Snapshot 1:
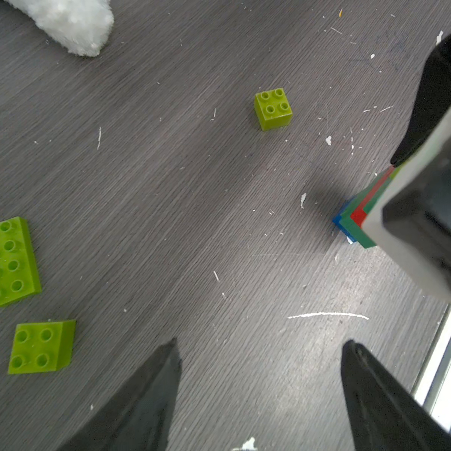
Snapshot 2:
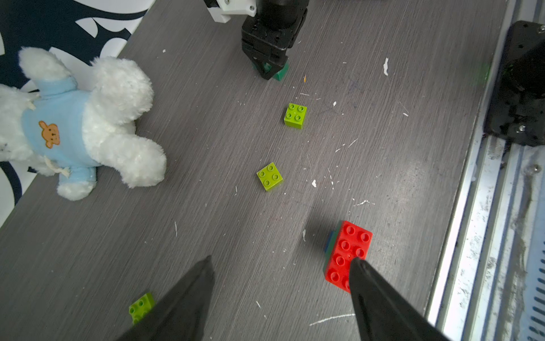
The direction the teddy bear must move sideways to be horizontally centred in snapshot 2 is right.
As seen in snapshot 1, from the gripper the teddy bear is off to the left.
